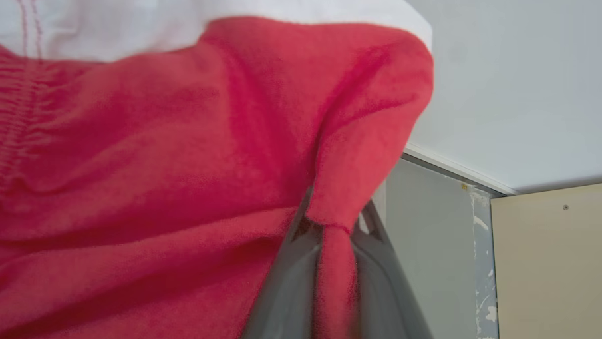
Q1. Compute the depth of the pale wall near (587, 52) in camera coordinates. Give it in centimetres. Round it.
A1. 35cm.

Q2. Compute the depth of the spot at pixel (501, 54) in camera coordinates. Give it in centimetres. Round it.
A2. It's about 38cm away.

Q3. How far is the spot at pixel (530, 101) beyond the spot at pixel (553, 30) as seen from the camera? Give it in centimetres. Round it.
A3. by 9cm

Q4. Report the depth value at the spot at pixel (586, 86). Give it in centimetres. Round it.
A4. About 38cm.

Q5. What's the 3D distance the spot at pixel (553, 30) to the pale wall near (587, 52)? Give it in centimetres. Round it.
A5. Around 6cm, point to point.

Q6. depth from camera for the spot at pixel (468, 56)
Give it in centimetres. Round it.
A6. It's roughly 39cm from the lens.

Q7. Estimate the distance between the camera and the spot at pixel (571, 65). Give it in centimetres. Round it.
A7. 38cm.

